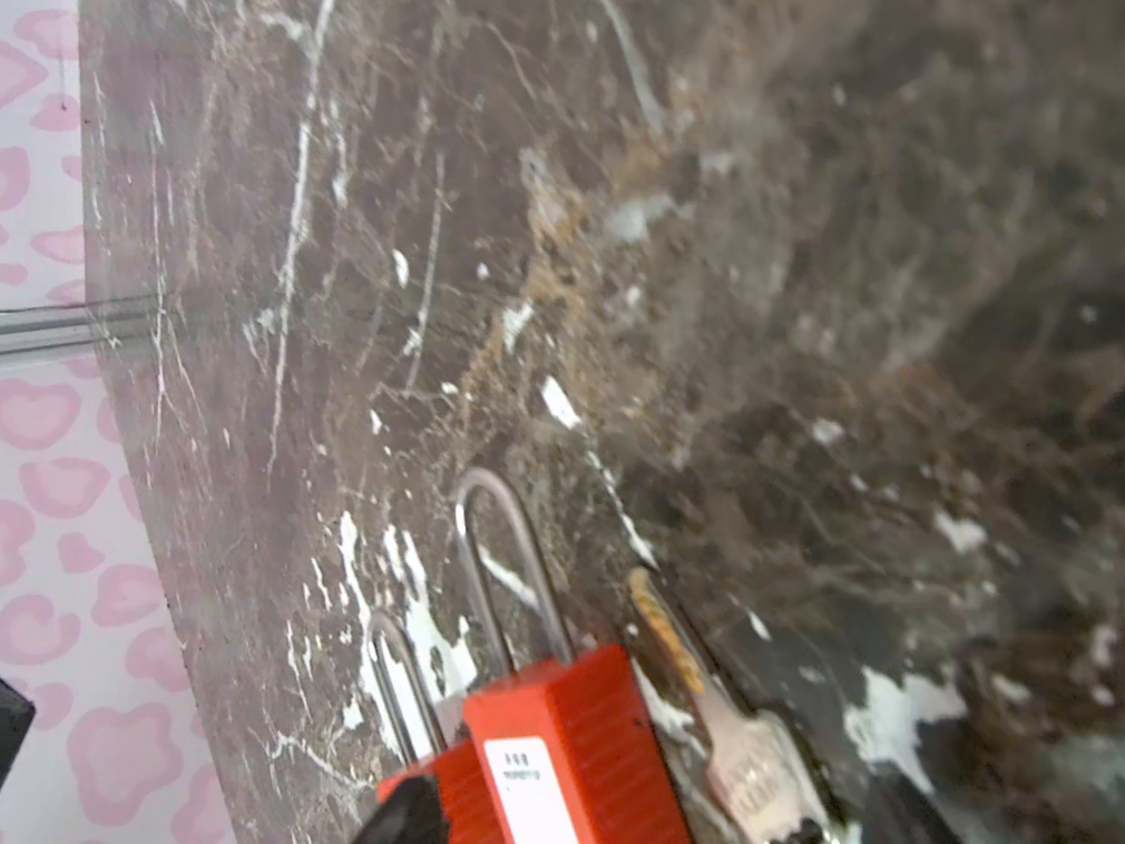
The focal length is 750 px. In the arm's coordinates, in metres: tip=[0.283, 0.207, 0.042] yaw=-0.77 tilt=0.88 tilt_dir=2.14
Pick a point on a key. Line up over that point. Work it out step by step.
Key: at (766, 794)
Spot straight below the gripper: (801, 698)
Gap right in the picture ≈ -0.005 m
Gap up in the picture ≈ -0.018 m
Picture right, in the arm's axes = (cos(yaw), sin(yaw)) = (cos(-0.77), sin(-0.77)) = (0.718, -0.696)
Picture up, in the arm's axes = (-sin(yaw), cos(yaw)) = (0.696, 0.718)
Move = gap right * picture right + gap up * picture up = -0.005 * (0.718, -0.696) + (-0.018) * (0.696, 0.718) = (-0.016, -0.009) m
New position = tip + move = (0.283, 0.207) + (-0.016, -0.009) = (0.267, 0.198) m
Distance to move = sqrt((-0.016)^2 + (-0.009)^2) = 0.018 m
Already lined up (within 0.02 m)? 0.018 < 0.02, so yes
